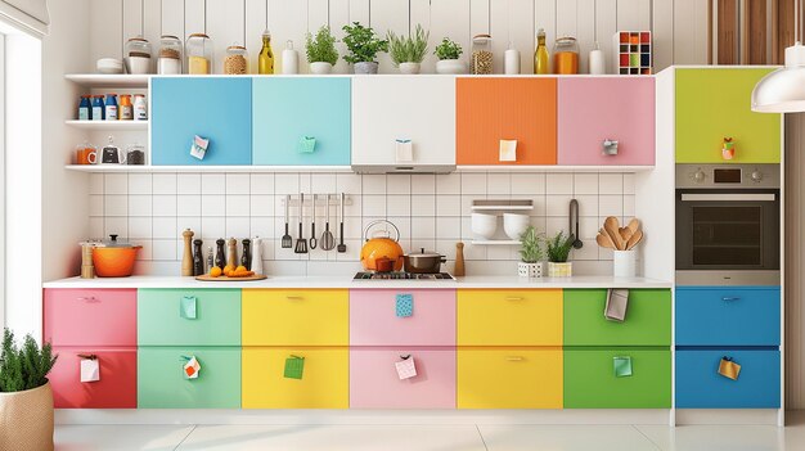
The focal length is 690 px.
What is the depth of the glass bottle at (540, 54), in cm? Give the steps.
Endpoints: (542, 28), (542, 74)
Physical size ~ 27.4 cm
Size in the image = 74 - 28 = 46 px
Distance from the camera = focal length * physical size / size in the image = 690 * 27.4 / 46 = 411.0 cm
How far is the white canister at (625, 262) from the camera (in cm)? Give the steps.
Endpoints: (625, 250), (625, 278)
Physical size ~ 16.4 cm
Size in the image = 278 - 250 = 28 px
Distance from the camera = focal length * physical size / size in the image = 690 * 16.4 / 28 = 404.1 cm
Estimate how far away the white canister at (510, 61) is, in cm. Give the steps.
Endpoints: (511, 48), (511, 75)
Physical size ~ 15.6 cm
Size in the image = 75 - 48 = 27 px
Distance from the camera = focal length * physical size / size in the image = 690 * 15.6 / 27 = 398.7 cm
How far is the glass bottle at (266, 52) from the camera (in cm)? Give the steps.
Endpoints: (267, 30), (265, 74)
Physical size ~ 26.8 cm
Size in the image = sqrt((267 - 265)**2 + (74 - 30)**2) = 44 px
Distance from the camera = focal length * physical size / size in the image = 690 * 26.8 / 44 = 420.3 cm
